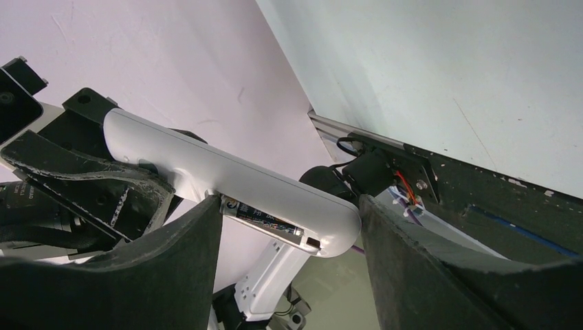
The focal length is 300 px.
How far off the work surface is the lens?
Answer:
The camera is at 17.0 centimetres.
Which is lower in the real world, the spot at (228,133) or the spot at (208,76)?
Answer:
It's the spot at (208,76).
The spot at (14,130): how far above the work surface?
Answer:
It's 29.6 centimetres up.
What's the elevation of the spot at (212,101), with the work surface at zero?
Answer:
It's 17.5 centimetres up.
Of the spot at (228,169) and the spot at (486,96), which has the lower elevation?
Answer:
It's the spot at (486,96).
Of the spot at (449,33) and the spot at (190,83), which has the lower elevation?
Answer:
It's the spot at (449,33).
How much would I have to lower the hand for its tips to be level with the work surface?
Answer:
The drop is 16.5 centimetres.
